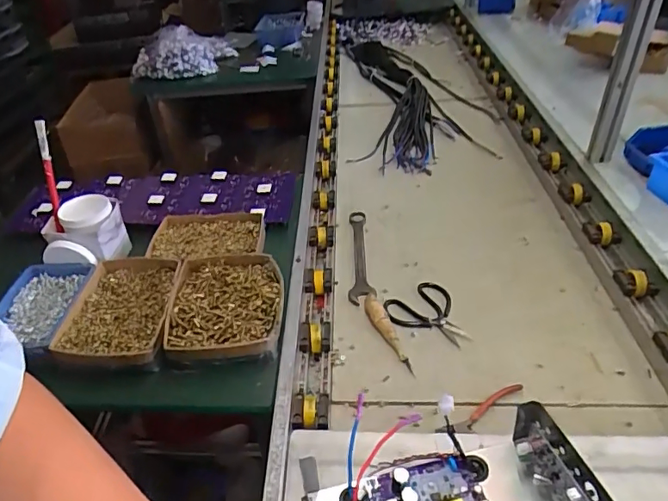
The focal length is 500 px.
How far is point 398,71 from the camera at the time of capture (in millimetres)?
2414

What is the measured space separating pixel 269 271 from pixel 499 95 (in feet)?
4.273

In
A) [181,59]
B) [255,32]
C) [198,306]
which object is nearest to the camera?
[198,306]

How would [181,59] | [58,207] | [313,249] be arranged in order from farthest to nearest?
[181,59]
[313,249]
[58,207]

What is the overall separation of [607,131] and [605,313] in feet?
1.667

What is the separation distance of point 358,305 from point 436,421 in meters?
0.279

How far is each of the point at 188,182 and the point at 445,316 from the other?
64.6 cm

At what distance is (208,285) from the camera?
0.852 m

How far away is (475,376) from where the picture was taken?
0.840 metres

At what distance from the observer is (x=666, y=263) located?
0.962 m

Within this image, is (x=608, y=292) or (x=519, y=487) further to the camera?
(x=608, y=292)

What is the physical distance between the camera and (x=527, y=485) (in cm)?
49.5

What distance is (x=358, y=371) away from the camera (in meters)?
0.852

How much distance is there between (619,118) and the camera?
1216mm

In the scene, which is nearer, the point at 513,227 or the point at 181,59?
the point at 513,227

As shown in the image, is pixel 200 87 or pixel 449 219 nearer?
pixel 449 219

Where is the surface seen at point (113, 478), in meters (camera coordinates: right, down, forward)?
(-0.145, 0.150, 0.320)

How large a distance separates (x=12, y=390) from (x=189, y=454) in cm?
111.1

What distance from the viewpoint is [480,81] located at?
212.2 cm

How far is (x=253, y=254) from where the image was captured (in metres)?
0.911

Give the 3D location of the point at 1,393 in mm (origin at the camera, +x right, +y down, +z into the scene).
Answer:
(-218, 94, 313)

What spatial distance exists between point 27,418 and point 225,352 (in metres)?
0.413

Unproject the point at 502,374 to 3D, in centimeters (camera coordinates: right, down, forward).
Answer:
(27.2, 20.2, 84.7)
